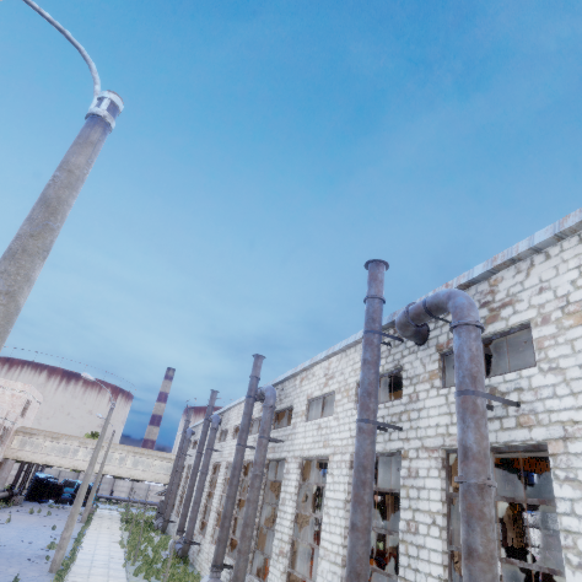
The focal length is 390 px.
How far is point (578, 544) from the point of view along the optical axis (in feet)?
20.8

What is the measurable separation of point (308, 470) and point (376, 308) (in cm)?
938

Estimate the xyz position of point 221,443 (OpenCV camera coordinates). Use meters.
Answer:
(-5.57, 12.47, 31.95)

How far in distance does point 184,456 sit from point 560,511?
41.3 metres

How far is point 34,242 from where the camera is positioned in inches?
138

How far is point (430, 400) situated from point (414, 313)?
96.7 inches

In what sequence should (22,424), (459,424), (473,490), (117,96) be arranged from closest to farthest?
(117,96), (473,490), (459,424), (22,424)

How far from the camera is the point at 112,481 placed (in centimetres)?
6770

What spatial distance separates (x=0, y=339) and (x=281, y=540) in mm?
16767

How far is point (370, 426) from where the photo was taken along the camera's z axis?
11.2m

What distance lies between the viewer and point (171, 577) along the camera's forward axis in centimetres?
2264

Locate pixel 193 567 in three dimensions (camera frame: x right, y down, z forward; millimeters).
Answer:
(-6769, 19417, 27514)

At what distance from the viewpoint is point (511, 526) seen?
25.9 metres

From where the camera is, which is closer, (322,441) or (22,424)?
(322,441)

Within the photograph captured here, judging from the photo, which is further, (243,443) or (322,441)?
(243,443)

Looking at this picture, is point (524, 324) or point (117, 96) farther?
point (524, 324)

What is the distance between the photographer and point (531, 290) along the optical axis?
28.6ft

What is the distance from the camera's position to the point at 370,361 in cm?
1204

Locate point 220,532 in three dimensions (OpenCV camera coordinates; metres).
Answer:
(-3.67, 12.74, 20.69)

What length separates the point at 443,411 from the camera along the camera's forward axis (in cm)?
1006

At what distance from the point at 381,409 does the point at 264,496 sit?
36.5ft

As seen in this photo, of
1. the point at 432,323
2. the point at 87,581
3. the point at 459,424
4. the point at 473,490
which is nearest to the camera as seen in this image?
the point at 473,490

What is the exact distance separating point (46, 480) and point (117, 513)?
404 inches
